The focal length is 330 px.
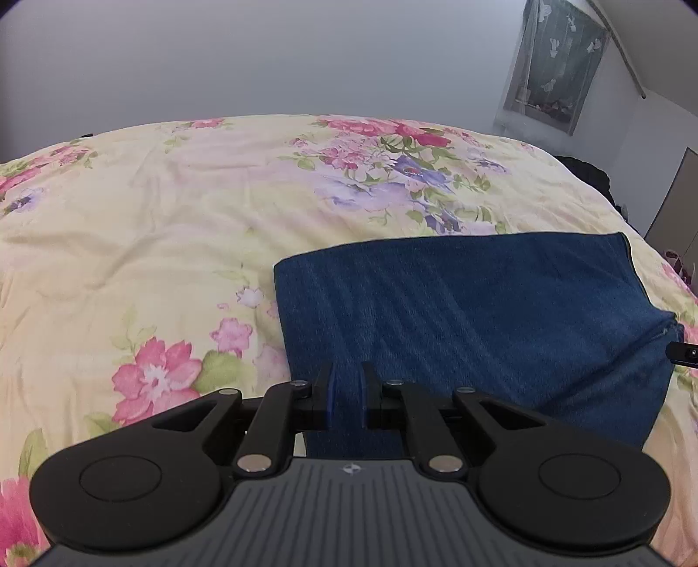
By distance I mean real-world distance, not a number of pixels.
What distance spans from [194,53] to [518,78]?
1.986 m

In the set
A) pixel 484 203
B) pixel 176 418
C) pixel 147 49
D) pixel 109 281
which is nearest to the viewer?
pixel 176 418

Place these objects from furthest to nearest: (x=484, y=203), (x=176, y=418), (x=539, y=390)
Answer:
1. (x=484, y=203)
2. (x=539, y=390)
3. (x=176, y=418)

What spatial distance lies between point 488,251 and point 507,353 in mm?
126

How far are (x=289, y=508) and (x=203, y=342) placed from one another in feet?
0.674

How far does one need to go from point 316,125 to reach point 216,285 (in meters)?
0.450

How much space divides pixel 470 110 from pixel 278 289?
2.037m

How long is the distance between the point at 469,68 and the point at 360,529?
2.150 m

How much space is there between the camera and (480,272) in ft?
0.983

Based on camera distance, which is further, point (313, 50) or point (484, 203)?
point (313, 50)

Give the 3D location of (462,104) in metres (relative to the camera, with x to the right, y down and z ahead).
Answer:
(0.695, -1.158, 1.694)

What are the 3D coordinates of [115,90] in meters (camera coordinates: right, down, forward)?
(-1.232, -1.050, 1.113)

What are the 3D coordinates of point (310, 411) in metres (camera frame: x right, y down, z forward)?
(-0.012, 0.037, 0.094)

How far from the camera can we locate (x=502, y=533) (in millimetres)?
39

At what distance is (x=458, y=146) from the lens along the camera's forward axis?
59.0 centimetres

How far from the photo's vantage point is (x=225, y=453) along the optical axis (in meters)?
0.073

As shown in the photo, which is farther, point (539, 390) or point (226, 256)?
point (226, 256)

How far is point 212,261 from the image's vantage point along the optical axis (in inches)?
11.27

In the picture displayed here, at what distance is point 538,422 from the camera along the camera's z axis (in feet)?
0.235

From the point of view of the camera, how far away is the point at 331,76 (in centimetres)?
141.6

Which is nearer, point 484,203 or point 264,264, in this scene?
point 264,264

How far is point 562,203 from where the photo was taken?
0.500m

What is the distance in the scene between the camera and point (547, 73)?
1603 millimetres
